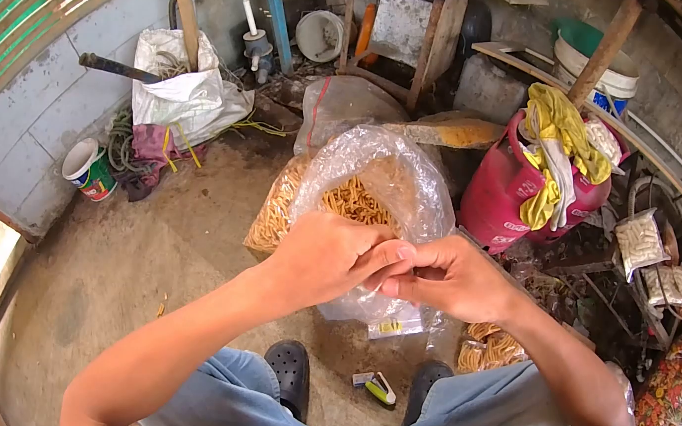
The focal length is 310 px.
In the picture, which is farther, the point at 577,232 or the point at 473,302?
the point at 577,232

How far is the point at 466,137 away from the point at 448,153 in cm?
16.3

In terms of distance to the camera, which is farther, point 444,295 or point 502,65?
point 502,65

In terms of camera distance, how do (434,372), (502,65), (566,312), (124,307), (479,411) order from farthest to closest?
1. (502,65)
2. (566,312)
3. (124,307)
4. (434,372)
5. (479,411)

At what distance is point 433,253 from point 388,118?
73.1cm

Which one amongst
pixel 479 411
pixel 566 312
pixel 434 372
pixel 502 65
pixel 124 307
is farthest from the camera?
pixel 502 65

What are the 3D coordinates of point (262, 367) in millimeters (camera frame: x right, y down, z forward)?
(-146, 288, 504)

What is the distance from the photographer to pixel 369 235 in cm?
25.5

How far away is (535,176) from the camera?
0.516 meters

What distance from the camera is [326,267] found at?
9.57 inches

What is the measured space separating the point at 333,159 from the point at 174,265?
22.81 inches

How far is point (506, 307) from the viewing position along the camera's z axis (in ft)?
0.756

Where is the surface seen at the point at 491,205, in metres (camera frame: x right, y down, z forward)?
(0.372, -0.029, 0.691)

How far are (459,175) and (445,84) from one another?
22.93 inches

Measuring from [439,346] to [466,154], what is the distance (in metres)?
0.591

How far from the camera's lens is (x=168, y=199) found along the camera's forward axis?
0.906 m

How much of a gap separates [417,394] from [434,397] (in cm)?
8.7

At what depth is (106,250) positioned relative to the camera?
0.817 metres

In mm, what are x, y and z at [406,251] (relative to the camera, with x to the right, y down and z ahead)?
(54, 31, 246)

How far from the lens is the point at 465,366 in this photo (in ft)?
2.212

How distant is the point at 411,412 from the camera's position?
1.953 ft

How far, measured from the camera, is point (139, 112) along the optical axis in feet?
2.738
